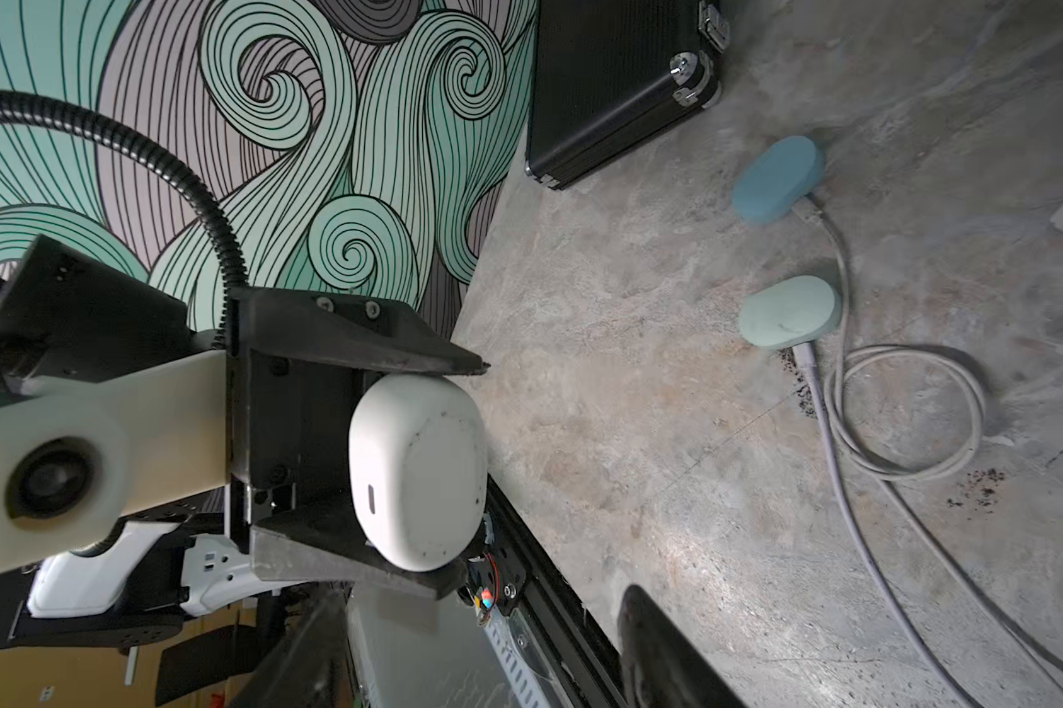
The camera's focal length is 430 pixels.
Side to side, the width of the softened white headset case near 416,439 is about 42 mm.
